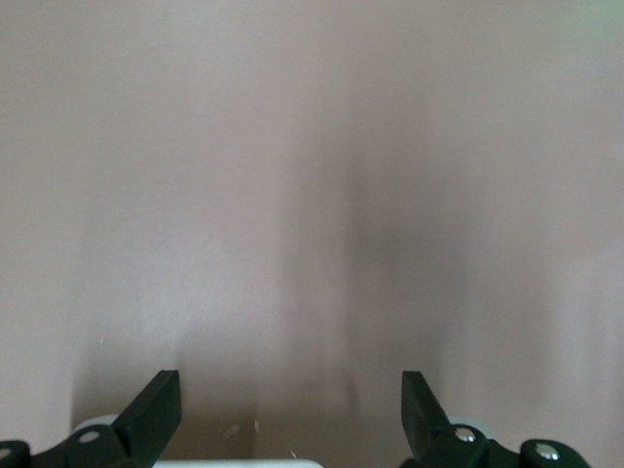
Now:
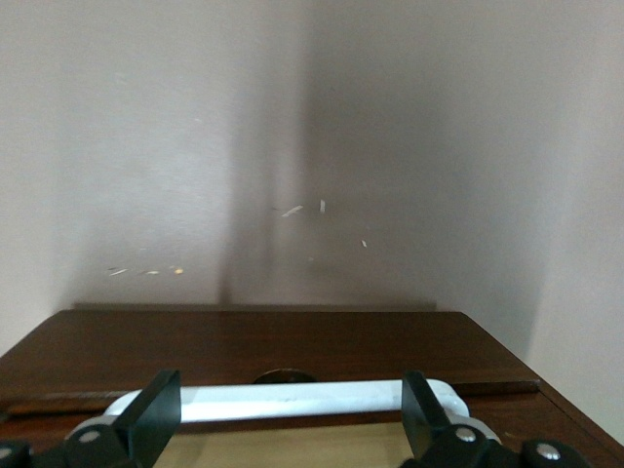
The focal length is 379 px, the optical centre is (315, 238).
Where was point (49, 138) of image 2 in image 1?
[46, 390]
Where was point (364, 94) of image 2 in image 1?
[286, 338]
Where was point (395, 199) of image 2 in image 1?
[318, 417]
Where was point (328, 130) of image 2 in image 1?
[259, 367]
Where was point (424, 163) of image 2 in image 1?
[340, 386]
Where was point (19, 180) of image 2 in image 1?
[18, 424]
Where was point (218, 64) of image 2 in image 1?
[175, 327]
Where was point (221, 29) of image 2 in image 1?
[178, 303]
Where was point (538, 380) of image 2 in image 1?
out of view
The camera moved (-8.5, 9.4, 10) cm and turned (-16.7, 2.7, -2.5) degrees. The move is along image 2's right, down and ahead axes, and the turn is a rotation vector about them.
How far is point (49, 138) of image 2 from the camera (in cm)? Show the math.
Same point in image 1: (46, 390)
Lens distortion: small
Corrected for the turn = (46, 390) rotated by (16.7, -2.7, 2.5) degrees = (33, 264)
Parallax in y = 264 − 138 = 126 px
Pixels from centre = 264 − 238 = 26 px
Depth = (focal length × move down − pixels from centre × move ahead) ÷ parallax = (379 × 9.4 − 26 × 10) ÷ 126 = (3562.6 − 260) ÷ 126 = 3302.6 ÷ 126 = 26.2 cm
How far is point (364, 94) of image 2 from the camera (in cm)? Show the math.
Same point in image 1: (286, 338)
Lens distortion: small
Corrected for the turn = (286, 338) rotated by (16.7, -2.7, 2.5) degrees = (267, 224)
Parallax in y = 224 − 94 = 130 px
Pixels from centre = 224 − 238 = -14 px
Depth = (focal length × move down − pixels from centre × move ahead) ÷ parallax = (379 × 9.4 − (-14) × 10) ÷ 130 = (3562.6 − (-140)) ÷ 130 = 3702.6 ÷ 130 = 28.5 cm
